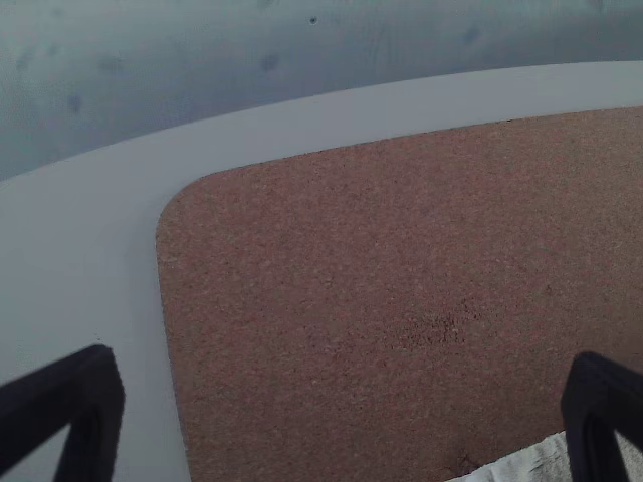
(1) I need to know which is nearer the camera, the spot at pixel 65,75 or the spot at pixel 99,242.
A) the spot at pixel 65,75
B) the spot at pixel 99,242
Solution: B
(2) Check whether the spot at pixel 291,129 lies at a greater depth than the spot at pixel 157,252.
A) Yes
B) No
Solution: A
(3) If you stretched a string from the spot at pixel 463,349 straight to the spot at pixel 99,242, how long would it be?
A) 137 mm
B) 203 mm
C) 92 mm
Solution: B
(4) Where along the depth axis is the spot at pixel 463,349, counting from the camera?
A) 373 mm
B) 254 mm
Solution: B
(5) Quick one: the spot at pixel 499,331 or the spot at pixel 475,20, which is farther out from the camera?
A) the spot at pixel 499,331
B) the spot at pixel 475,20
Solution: B
